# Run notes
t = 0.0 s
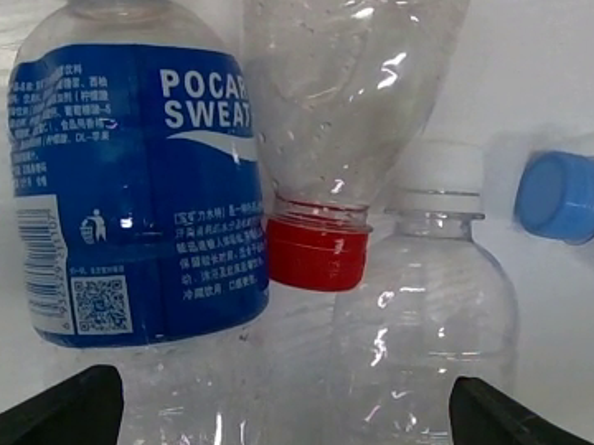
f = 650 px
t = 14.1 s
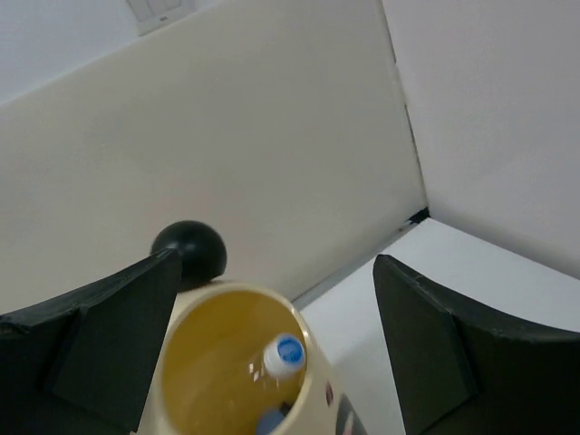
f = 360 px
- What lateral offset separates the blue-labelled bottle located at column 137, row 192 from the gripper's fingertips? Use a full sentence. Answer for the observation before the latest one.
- The TCP must translate sideways to align with the blue-labelled bottle located at column 137, row 192, by 3.3cm to the left.
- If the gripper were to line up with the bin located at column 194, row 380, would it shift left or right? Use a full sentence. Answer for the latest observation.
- Relative to the gripper, the bin located at column 194, row 380 is on the left.
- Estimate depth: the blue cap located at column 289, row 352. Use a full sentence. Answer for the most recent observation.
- In camera coordinates, the blue cap located at column 289, row 352 has a depth of 29.4cm.
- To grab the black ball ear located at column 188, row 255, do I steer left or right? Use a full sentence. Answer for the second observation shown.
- Relative to the end effector, the black ball ear located at column 188, row 255 falls on the left.
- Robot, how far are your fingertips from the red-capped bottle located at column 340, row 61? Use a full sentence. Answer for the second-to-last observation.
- The distance from the fingertips to the red-capped bottle located at column 340, row 61 is 8.8cm.
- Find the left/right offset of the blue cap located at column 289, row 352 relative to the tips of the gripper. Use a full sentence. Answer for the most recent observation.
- Relative to the jaws, the side-to-side position of the blue cap located at column 289, row 352 is 0.5cm to the right.
